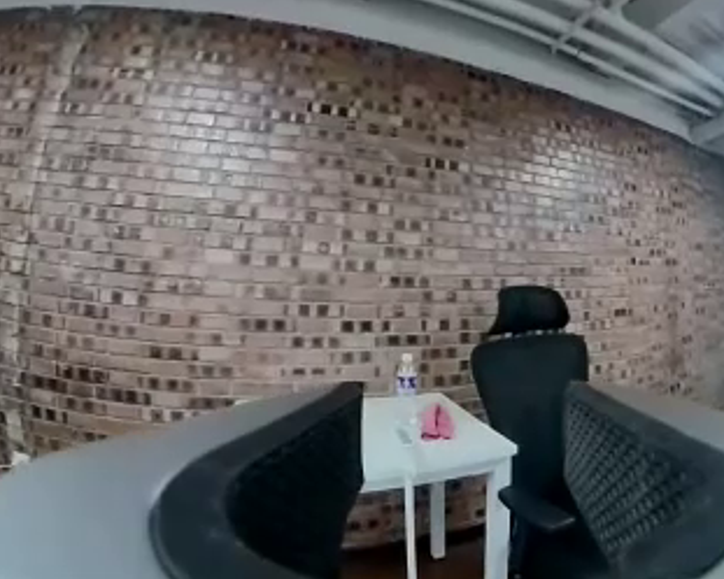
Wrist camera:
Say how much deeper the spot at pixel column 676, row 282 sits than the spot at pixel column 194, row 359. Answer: 0.37 m
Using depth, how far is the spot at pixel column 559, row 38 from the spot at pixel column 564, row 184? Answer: 0.79 m
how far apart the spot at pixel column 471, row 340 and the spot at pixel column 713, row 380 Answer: 2.07 m
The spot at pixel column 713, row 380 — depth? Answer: 1.74 m
